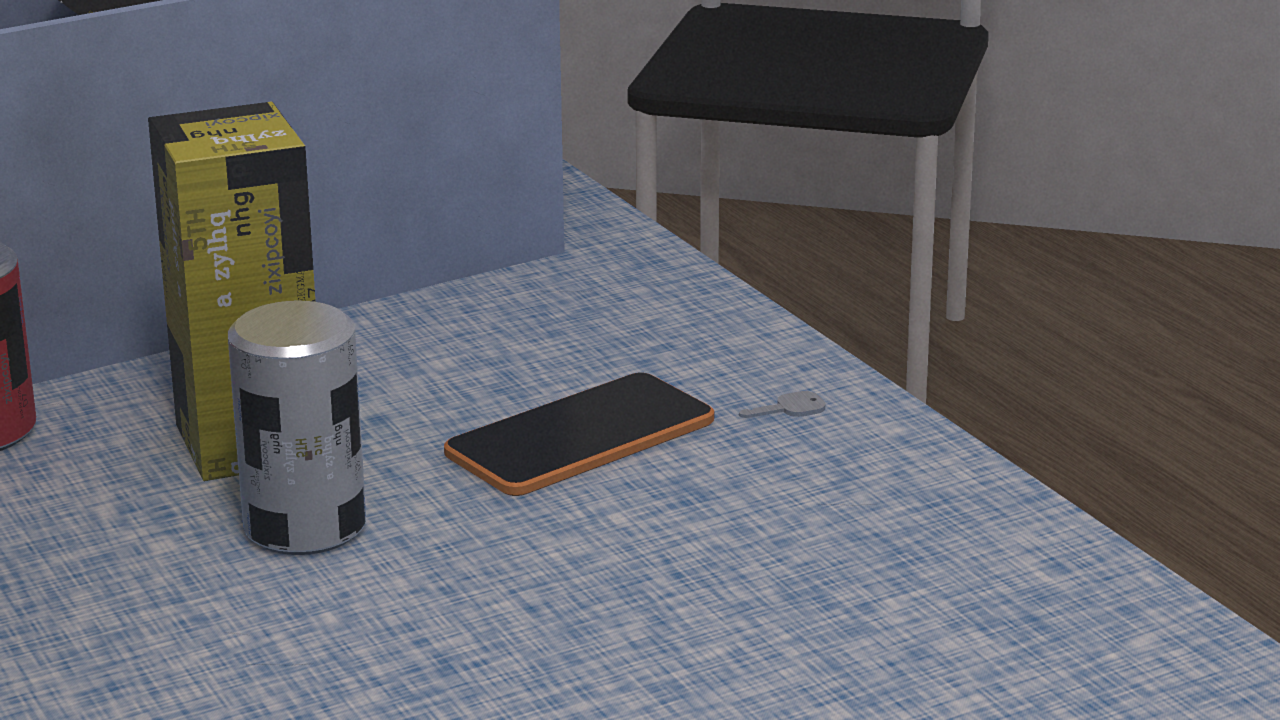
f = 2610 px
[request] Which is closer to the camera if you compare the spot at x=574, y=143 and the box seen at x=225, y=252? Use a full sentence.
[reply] Out of the spot at x=574, y=143 and the box seen at x=225, y=252, closest to the camera is the box seen at x=225, y=252.
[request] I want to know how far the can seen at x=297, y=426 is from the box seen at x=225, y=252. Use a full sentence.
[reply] The can seen at x=297, y=426 and the box seen at x=225, y=252 sit about 0.4 feet from each other.
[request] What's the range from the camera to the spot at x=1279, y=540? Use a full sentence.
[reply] The scene depth at the spot at x=1279, y=540 is 10.9 feet.
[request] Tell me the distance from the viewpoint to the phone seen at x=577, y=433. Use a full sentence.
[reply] The camera is separated from the phone seen at x=577, y=433 by 4.9 feet.
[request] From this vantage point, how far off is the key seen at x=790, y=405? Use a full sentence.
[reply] The photo places the key seen at x=790, y=405 at a depth of 5.0 feet.
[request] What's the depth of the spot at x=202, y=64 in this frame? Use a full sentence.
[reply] In this image, the depth of the spot at x=202, y=64 is roughly 5.1 feet.
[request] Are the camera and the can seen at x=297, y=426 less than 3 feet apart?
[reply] no
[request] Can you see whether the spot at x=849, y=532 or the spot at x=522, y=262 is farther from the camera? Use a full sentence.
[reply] Of the spot at x=849, y=532 and the spot at x=522, y=262, the more distant from the viewpoint is the spot at x=522, y=262.
